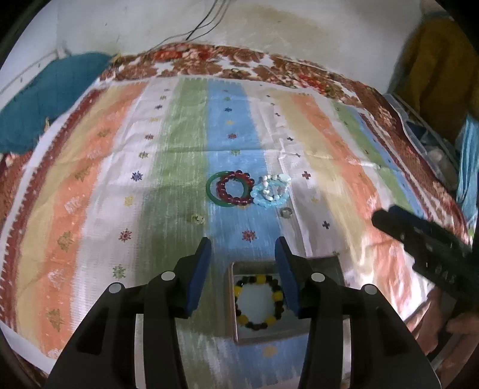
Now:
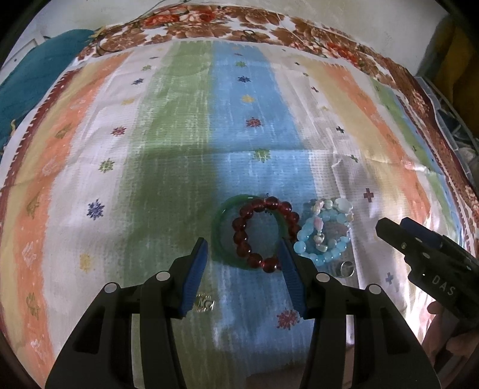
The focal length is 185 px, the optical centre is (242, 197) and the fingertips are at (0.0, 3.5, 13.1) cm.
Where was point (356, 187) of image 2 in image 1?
[296, 170]
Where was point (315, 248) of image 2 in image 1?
[263, 197]
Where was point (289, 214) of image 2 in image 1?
[248, 179]
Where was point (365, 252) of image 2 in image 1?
[302, 205]
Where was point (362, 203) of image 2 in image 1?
[301, 179]
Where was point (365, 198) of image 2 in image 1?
[303, 176]
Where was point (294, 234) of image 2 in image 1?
[251, 189]
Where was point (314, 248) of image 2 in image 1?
[263, 197]
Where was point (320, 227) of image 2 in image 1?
[266, 185]
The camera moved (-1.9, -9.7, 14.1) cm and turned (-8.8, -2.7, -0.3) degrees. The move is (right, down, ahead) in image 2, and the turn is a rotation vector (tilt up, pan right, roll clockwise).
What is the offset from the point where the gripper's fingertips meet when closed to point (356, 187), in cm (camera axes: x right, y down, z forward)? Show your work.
Match in image 1: (296, 170)
Lens distortion: too large to triangulate
Depth ≈ 20.7 cm
Right of the camera ≈ 14.8 cm
Down from the camera ≈ -1.3 cm
Offset = (right, down, depth) - fingertips = (14.8, -1.3, 20.7) - (0.0, 3.5, 13.1) = (14.8, -4.8, 7.6) cm
If I closed now, would that point be between the fingertips? no
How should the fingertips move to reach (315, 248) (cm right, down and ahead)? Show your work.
Match in image 1: (263, 197)
Lens distortion: small
Corrected for the turn = (263, 197) rotated by (8.8, 2.7, 0.3) degrees = (272, 168)
Shift in y = 168 - 248 = -80 px
Pixels from centre = 168 - 197 = -29 px
Depth = (focal length · move down - pixels from centre · move ahead) / shift = (185 · (-9.7) - (-29) · 14.1) / (-80) = (-1794.5 - (-408.9)) / (-80) = -1385.6 / (-80) = 17.3 cm
Right of the camera ≈ 7.4 cm
Down from the camera ≈ 5.2 cm
Offset = (right, down, depth) - fingertips = (7.4, 5.2, 17.3) - (0.0, 3.5, 13.1) = (7.4, 1.7, 4.2) cm
If I closed now, would that point be between the fingertips? no
